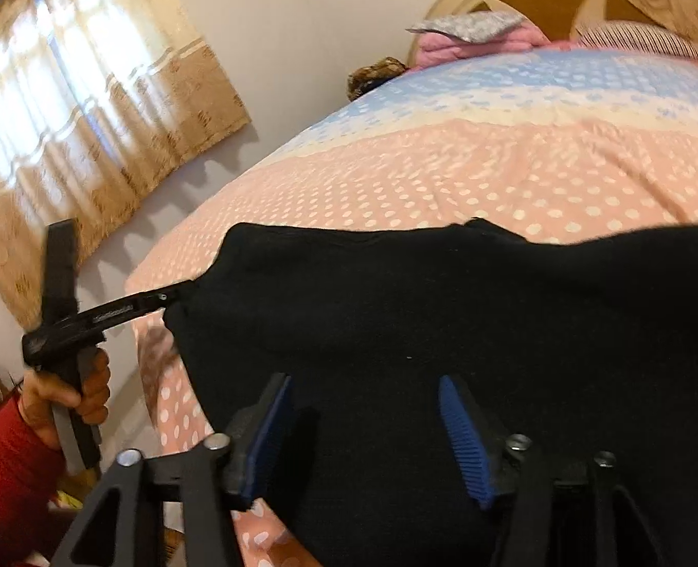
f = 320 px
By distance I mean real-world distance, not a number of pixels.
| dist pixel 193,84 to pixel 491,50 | 1357 mm |
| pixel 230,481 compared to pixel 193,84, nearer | Pixel 230,481 |
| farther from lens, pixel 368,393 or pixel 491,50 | Pixel 491,50 |
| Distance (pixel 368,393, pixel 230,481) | 86 mm |
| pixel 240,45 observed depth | 1339 mm |
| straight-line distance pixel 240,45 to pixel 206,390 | 1914 mm |
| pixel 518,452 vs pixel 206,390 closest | Pixel 518,452 |
